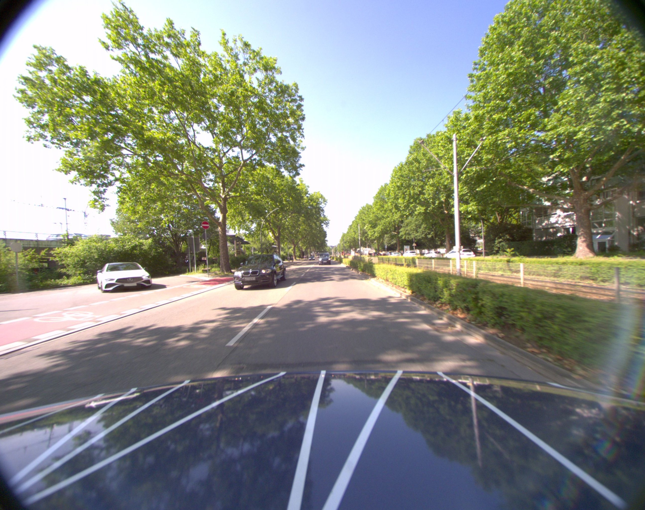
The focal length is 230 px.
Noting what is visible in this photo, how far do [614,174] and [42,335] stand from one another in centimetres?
3747

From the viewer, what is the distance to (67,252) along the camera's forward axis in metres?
17.7

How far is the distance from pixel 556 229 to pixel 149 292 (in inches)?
1867

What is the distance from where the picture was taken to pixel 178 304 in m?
8.88

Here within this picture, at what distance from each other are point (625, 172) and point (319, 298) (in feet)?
97.3

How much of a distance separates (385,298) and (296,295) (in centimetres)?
353

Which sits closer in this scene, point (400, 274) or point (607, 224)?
point (400, 274)

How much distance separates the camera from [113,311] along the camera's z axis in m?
7.59

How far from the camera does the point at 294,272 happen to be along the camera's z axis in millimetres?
21741

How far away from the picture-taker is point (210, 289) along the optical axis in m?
12.5

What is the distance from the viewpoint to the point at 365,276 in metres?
15.2

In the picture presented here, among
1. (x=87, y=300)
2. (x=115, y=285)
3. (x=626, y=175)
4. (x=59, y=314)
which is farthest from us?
(x=626, y=175)

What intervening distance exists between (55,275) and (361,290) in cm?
2454

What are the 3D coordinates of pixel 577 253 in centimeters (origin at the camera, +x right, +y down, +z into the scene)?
(2205, -39, 1968)

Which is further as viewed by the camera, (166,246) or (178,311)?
(166,246)

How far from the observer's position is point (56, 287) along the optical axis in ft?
50.5

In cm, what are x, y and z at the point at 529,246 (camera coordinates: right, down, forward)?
(2555, -141, 2808)

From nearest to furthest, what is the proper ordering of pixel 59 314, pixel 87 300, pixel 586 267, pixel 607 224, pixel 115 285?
pixel 59 314
pixel 586 267
pixel 87 300
pixel 115 285
pixel 607 224

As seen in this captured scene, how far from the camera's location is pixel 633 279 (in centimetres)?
739

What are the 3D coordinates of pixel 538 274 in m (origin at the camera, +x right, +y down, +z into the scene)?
(10.11, 0.80, 10.67)

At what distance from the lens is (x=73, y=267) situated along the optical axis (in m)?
17.5

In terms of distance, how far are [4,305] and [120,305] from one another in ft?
20.7

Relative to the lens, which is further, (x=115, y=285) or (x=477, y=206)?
(x=477, y=206)
